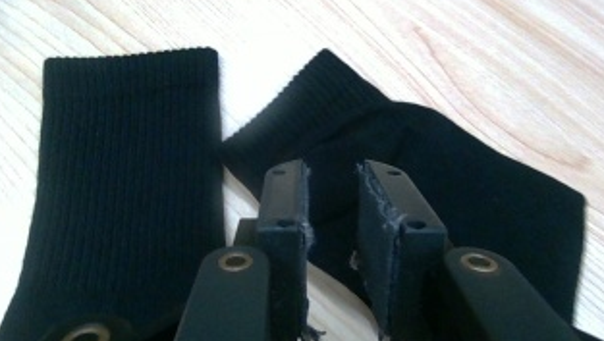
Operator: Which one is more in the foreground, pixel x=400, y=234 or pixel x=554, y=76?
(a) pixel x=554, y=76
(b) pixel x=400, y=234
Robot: b
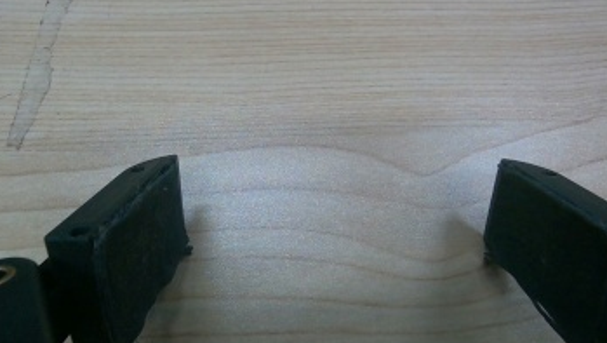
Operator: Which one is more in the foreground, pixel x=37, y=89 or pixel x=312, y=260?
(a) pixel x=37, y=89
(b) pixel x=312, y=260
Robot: b
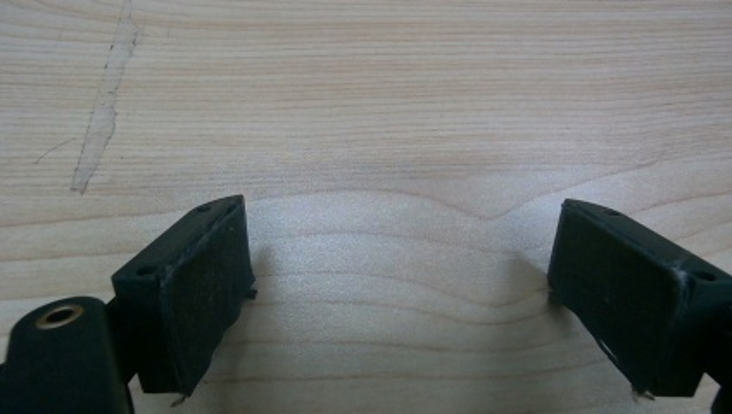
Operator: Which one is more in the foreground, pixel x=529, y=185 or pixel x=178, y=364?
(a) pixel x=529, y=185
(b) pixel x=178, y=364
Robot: b
